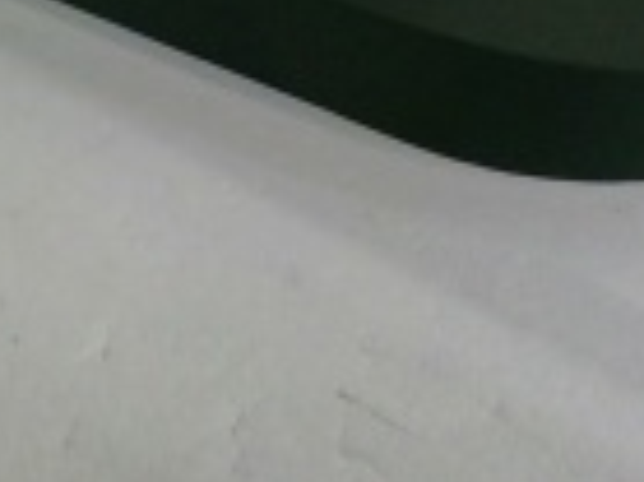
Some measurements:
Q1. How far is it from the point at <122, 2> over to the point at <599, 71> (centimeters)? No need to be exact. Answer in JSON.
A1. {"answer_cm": 11}

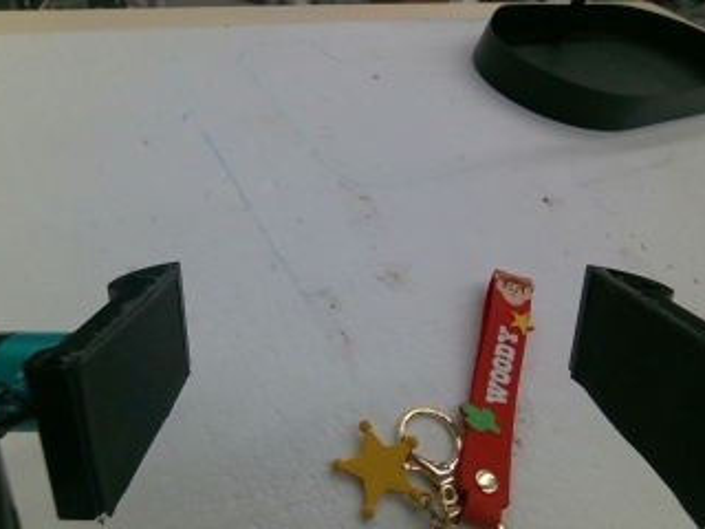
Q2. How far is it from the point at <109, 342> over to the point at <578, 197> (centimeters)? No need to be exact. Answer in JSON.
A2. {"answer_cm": 29}

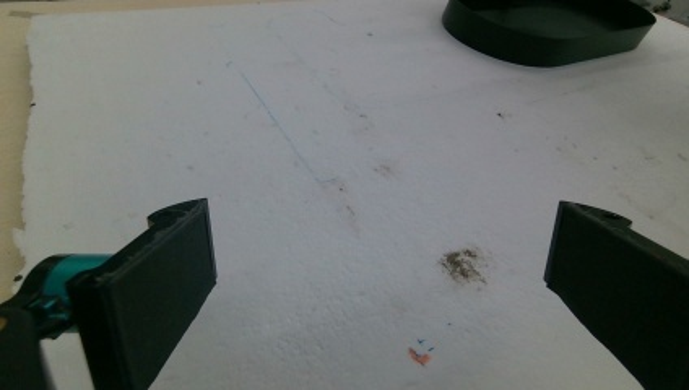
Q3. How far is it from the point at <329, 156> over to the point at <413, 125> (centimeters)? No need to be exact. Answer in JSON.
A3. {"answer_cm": 7}

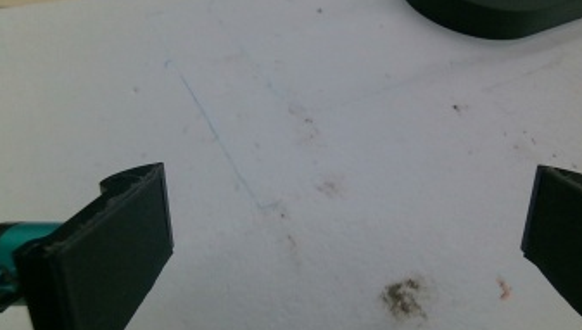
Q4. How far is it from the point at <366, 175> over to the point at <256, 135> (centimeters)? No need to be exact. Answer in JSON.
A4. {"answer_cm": 7}

